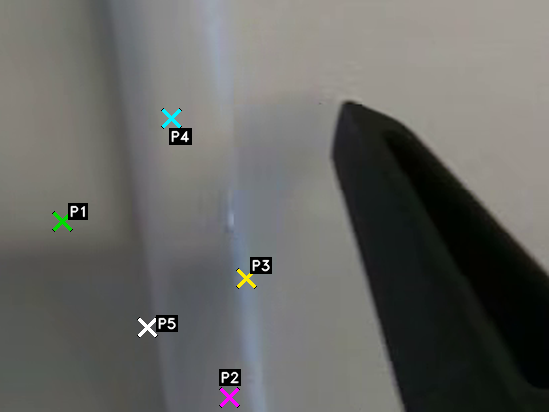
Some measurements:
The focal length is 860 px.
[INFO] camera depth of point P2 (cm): 15.0
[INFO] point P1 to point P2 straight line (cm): 4.1
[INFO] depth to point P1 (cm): 14.6
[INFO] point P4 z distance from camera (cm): 13.8
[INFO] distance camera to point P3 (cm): 14.9
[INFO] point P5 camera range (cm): 15.4
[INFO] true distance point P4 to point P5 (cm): 4.0
